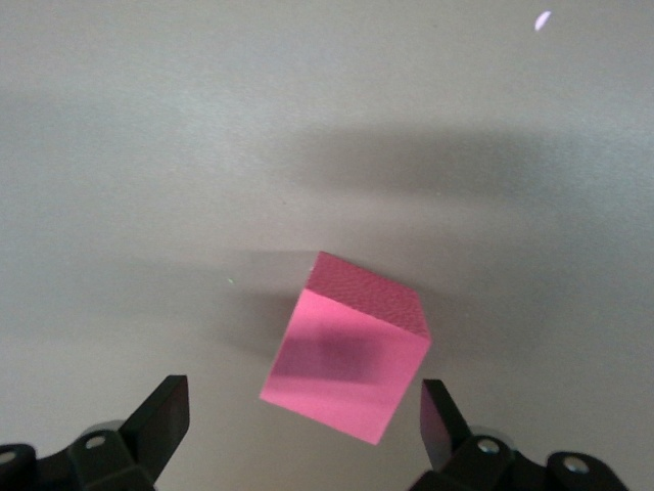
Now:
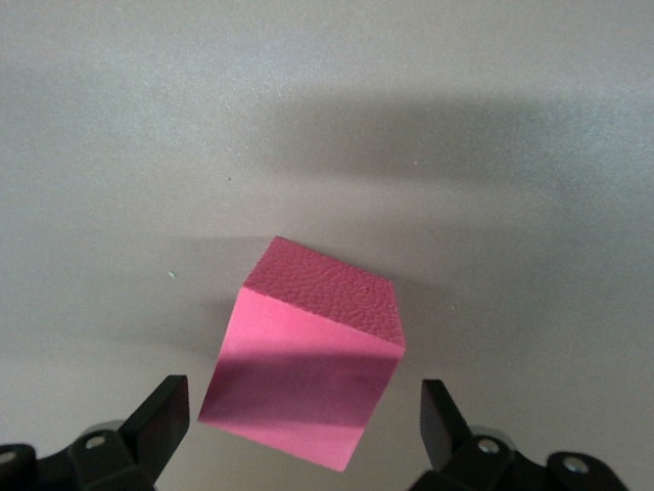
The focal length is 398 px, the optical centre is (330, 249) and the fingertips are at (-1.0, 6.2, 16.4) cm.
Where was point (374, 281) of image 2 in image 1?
[402, 290]
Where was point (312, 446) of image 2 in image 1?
[351, 421]
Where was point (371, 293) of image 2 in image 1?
[401, 299]
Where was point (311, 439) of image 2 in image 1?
[351, 415]
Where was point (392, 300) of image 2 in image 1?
[418, 305]
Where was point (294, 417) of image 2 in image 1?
[339, 397]
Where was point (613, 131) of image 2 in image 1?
[602, 171]
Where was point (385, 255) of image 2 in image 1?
[411, 269]
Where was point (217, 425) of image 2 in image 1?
[275, 400]
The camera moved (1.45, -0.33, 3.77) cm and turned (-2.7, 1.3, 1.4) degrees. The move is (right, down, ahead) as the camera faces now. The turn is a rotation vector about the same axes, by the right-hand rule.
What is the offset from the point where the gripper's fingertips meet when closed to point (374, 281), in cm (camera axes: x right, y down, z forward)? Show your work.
In image 1: (402, 290)
Lens distortion: small
Without the rotation = (402, 290) rotated by (2.7, -1.3, -1.4) degrees = (393, 269)
Disparity in x = 393 - 374 = 19 px
Pixels from centre = 393 - 330 = 63 px
Depth = (focal length * move right - pixels from centre * move ahead) / disparity = (398 * 1.45 - 63 * 3.77) / 19 = (577.1 - 237.51) / 19 = 339.59 / 19 = 17.9 cm
Right of the camera = (x - centre x) * depth / focal length = (374 - 330) * 17.9 / 398 = 2.0 cm
Down from the camera = (y - centre y) * depth / focal length = (281 - 249) * 17.9 / 398 = 1.4 cm
From the fingertips = (right, down, depth) - fingertips = (2.0, 1.4, 17.9) - (-1.0, 6.2, 16.4) = (3.0, -4.8, 1.5) cm
Would closing now pinch that exact spot? no
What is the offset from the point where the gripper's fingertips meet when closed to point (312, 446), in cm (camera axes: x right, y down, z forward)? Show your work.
In image 1: (351, 421)
Lens distortion: small
Without the rotation = (351, 421) rotated by (2.7, -1.3, -1.4) degrees = (346, 399)
Disparity in y = 399 - 446 = -47 px
Pixels from centre = 399 - 249 = 150 px
Depth = (focal length * move down - pixels from centre * move ahead) / disparity = (398 * (-0.33) - 150 * 3.77) / (-47) = (-131.34 - 565.5) / (-47) = -696.84 / (-47) = 14.8 cm
Right of the camera = (x - centre x) * depth / focal length = (312 - 330) * 14.8 / 398 = -0.7 cm
Down from the camera = (y - centre y) * depth / focal length = (446 - 249) * 14.8 / 398 = 7.3 cm
From the fingertips = (right, down, depth) - fingertips = (-0.7, 7.3, 14.8) - (-1.0, 6.2, 16.4) = (0.3, 1.1, -1.6) cm
Would closing now pinch that exact spot? maybe
